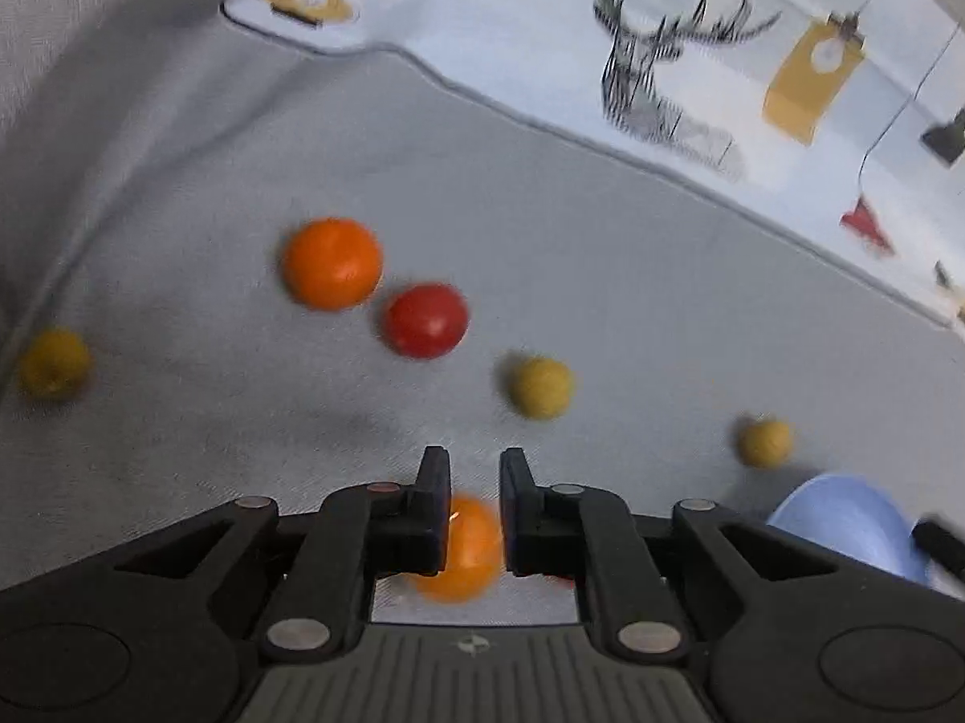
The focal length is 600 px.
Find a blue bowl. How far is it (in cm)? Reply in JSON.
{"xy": [852, 521], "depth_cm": 28.8}
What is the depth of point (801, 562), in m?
0.071
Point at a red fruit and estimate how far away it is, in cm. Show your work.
Position in the image: (428, 320)
Opposite edges: (379, 320), (469, 320)
Apparent size = 469 - 379 = 90 px
Actual size ~ 3.6 cm
Distance = focal length * actual size / apparent size = 600 * 3.6 / 90 = 24.0 cm
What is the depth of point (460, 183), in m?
0.297
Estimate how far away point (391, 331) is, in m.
0.237
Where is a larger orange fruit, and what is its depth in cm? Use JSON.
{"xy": [332, 263], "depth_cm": 22.4}
